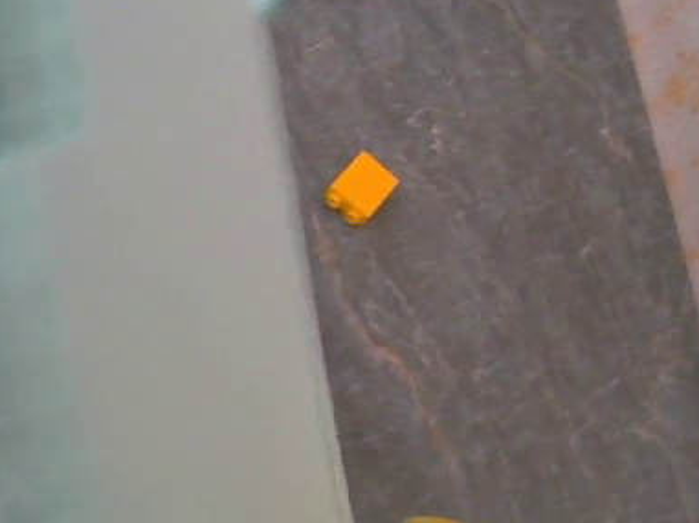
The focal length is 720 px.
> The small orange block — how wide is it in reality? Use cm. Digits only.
4.4
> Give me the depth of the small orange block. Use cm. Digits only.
46.3
